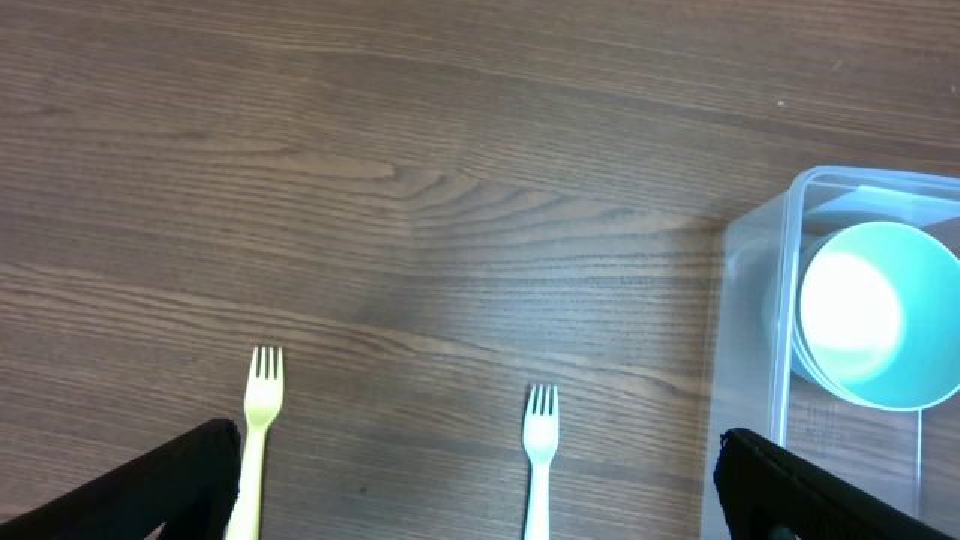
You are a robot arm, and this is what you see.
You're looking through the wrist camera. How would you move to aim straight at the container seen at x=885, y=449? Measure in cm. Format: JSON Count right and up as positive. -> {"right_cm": 30, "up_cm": -21}
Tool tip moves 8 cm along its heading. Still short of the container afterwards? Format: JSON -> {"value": true}
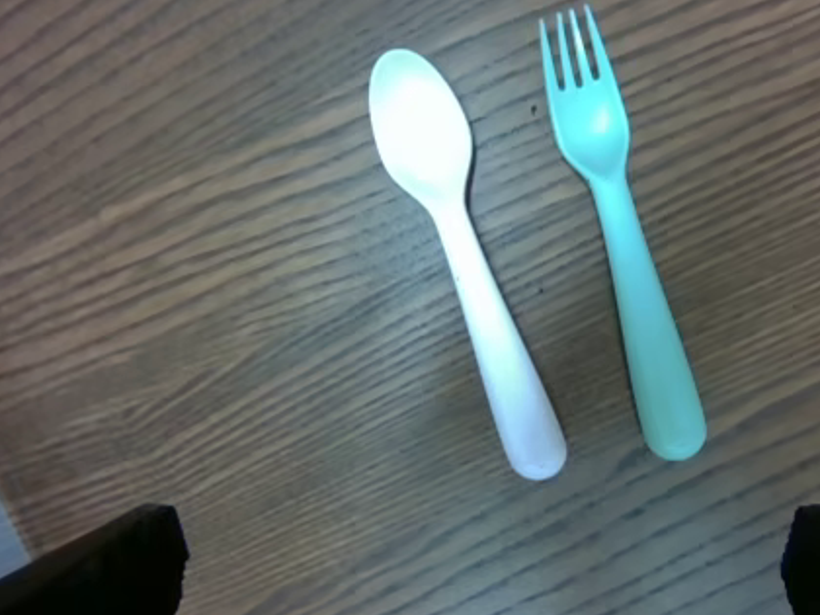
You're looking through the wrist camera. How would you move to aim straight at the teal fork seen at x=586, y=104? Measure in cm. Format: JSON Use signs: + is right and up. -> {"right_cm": 4, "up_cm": 5}
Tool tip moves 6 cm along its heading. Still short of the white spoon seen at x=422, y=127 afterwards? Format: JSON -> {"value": true}
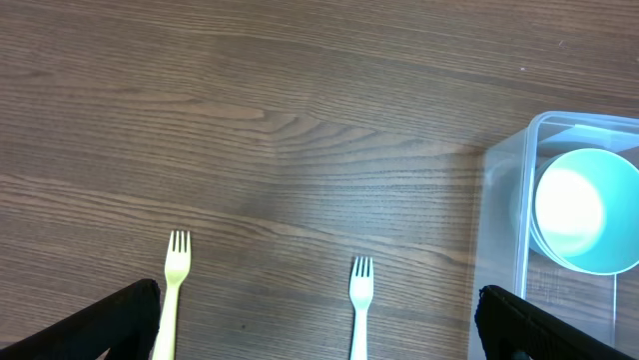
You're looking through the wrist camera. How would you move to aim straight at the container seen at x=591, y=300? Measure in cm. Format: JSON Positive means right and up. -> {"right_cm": 30, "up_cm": -21}
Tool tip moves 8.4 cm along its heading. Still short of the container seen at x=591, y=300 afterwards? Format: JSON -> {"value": true}
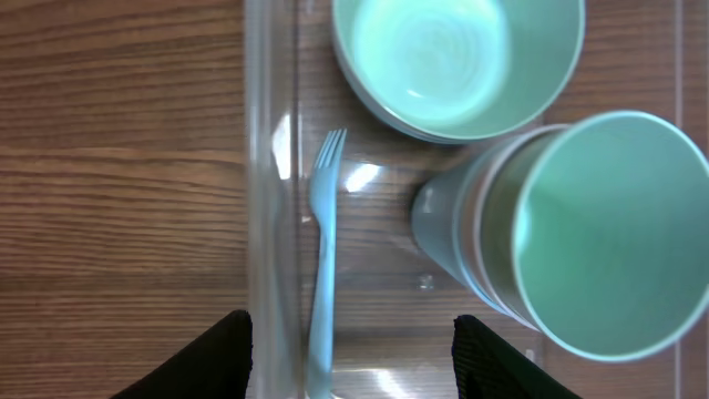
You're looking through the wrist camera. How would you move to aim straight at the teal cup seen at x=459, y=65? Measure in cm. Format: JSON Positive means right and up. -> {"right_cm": 6, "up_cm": 5}
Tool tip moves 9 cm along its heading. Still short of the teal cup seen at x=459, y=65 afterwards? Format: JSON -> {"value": true}
